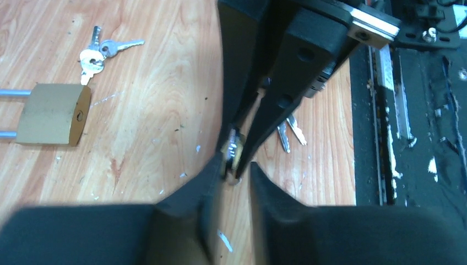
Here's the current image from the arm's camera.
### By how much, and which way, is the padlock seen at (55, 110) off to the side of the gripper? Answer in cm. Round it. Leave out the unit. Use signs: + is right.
-15

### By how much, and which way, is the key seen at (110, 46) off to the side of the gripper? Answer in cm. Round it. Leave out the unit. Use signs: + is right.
-13

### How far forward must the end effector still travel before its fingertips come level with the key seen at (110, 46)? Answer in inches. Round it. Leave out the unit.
5

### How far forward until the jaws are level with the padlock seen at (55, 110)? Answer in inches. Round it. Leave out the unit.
2

